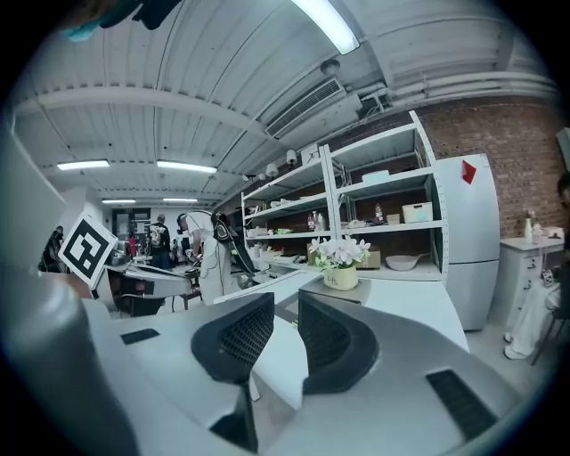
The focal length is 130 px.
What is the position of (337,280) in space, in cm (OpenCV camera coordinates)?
(18.1, 18.5, 43.8)

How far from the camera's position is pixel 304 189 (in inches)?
92.72

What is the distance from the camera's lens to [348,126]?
1.551 meters

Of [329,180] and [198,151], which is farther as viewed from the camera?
[198,151]

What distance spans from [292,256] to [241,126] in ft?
6.828

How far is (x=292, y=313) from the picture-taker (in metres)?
0.349

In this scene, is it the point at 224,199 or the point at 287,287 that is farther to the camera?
the point at 224,199

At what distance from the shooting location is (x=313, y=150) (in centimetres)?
153.2

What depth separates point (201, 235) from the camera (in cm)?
134.4

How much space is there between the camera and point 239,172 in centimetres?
353.4

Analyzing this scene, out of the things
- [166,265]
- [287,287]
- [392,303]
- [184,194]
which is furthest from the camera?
[184,194]

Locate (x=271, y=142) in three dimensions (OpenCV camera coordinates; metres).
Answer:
(-0.301, -1.725, 2.422)

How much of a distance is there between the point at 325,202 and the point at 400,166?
108.7 centimetres

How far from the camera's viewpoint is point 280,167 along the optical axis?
112.86 inches

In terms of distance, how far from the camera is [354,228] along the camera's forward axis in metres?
1.228

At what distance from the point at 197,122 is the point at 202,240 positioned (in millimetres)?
1874

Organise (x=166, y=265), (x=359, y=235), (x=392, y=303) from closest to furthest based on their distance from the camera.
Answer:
1. (x=392, y=303)
2. (x=359, y=235)
3. (x=166, y=265)

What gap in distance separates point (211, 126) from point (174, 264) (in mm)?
4220

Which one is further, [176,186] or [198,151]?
[176,186]

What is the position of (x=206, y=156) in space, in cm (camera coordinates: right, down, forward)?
(-176.0, -158.5, 250.9)

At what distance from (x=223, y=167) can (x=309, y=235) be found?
2985 millimetres

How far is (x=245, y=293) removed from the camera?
1.930ft

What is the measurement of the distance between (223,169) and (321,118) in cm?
275.8
